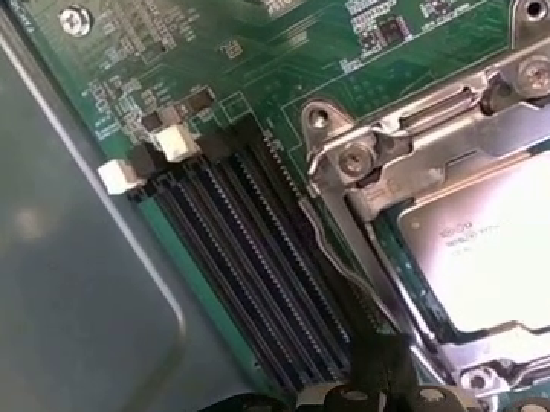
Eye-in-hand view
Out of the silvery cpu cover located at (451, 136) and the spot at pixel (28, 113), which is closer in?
silvery cpu cover located at (451, 136)
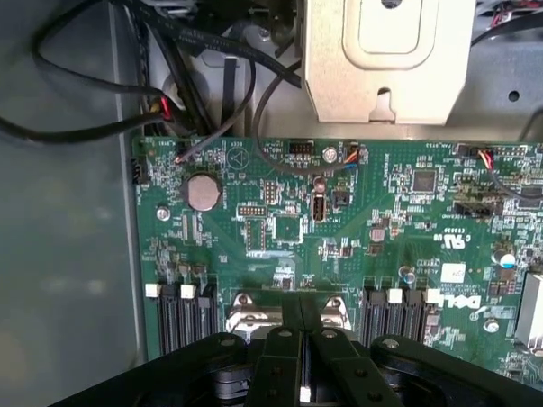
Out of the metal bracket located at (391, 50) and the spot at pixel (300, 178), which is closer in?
metal bracket located at (391, 50)
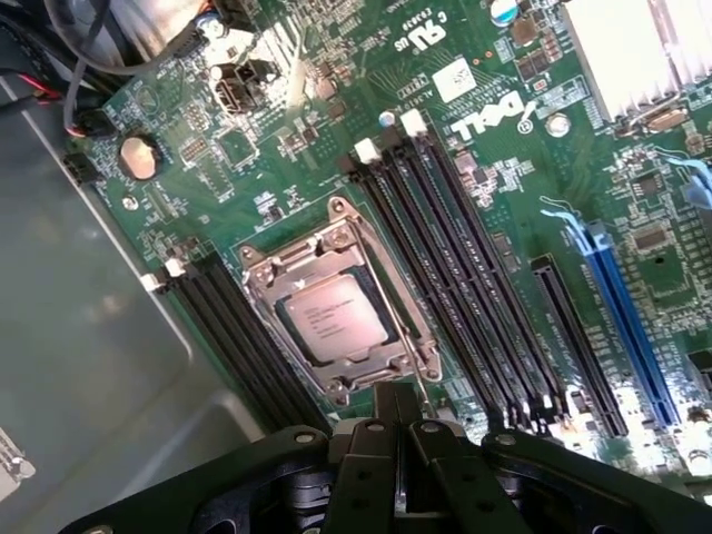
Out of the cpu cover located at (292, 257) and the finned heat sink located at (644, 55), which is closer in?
finned heat sink
